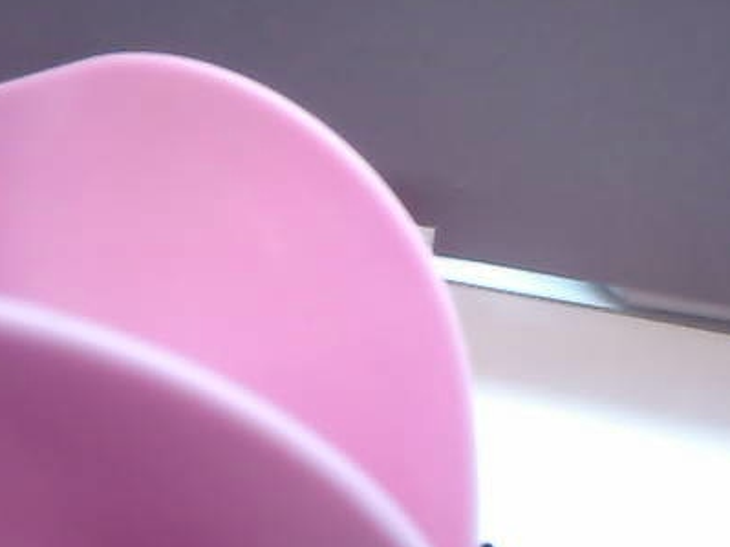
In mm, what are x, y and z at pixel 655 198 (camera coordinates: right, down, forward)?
(159, -41, 447)

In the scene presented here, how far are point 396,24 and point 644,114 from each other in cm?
13.8

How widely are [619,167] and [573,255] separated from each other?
0.061 meters

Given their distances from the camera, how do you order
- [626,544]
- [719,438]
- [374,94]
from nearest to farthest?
[626,544] → [719,438] → [374,94]

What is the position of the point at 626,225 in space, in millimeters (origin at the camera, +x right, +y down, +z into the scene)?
(147, -27, 460)

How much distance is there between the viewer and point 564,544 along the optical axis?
1.092ft

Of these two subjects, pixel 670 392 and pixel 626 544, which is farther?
pixel 670 392

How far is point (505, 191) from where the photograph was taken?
46.8 centimetres

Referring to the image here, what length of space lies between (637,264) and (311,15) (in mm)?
229

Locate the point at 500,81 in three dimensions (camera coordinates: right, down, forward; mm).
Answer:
(72, -102, 434)

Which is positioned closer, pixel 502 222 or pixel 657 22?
pixel 657 22

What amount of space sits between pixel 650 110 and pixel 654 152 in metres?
0.024

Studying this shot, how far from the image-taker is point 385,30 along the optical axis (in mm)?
437

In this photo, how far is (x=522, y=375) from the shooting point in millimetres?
439

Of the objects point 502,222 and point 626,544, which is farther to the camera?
point 502,222

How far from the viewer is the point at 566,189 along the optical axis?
18.01 inches

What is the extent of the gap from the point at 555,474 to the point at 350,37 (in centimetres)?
24.7

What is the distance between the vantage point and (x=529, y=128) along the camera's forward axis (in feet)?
1.458

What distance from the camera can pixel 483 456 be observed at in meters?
0.380

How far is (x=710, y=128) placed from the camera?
1.373 feet

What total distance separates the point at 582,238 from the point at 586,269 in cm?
2.1

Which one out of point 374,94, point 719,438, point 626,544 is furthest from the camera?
point 374,94

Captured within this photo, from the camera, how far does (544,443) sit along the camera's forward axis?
0.389 meters
